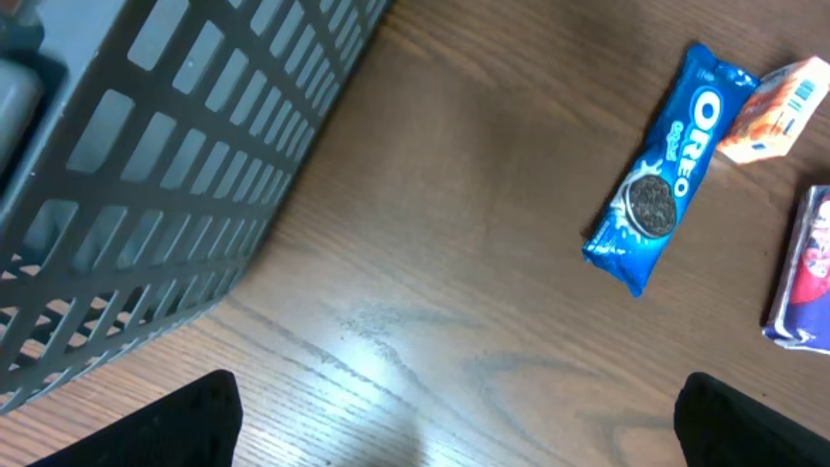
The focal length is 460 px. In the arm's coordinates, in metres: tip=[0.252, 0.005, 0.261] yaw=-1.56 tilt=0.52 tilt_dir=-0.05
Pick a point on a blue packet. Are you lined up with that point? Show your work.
Blue packet: pixel (714, 87)
Going straight down, the gripper lands at: (442, 299)
Gap right in the picture ≈ 0.207 m
Gap up in the picture ≈ 0.166 m
Picture right, in the arm's axes = (cos(yaw), sin(yaw)) = (cos(-1.56), sin(-1.56)) = (0.011, -1.000)
Picture up, in the arm's axes = (-sin(yaw), cos(yaw)) = (1.000, 0.011)
Move = gap right · picture right + gap up · picture up = 0.207 · (0.011, -1.000) + 0.166 · (1.000, 0.011) = (0.168, -0.205) m
Target = tip + move = (0.252, 0.005) + (0.168, -0.205) = (0.420, -0.200) m
Distance to move = √(0.168² + (-0.205)²) = 0.265 m
Lined up (within 0.02 m)? 0.265 ≥ 0.02, so no
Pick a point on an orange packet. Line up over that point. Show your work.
Orange packet: pixel (789, 94)
Going straight down, the gripper lands at: (442, 299)
Gap right in the picture ≈ 0.244 m
Gap up in the picture ≈ 0.150 m
Picture right, in the arm's axes = (cos(yaw), sin(yaw)) = (cos(-1.56), sin(-1.56)) = (0.011, -1.000)
Picture up, in the arm's axes = (-sin(yaw), cos(yaw)) = (1.000, 0.011)
Move = gap right · picture right + gap up · picture up = 0.244 · (0.011, -1.000) + 0.150 · (1.000, 0.011) = (0.153, -0.242) m
Target = tip + move = (0.252, 0.005) + (0.153, -0.242) = (0.405, -0.237) m
Distance to move = √(0.153² + (-0.242)²) = 0.286 m
Lined up before moving (within 0.02 m)? 0.286 ≥ 0.02, so no
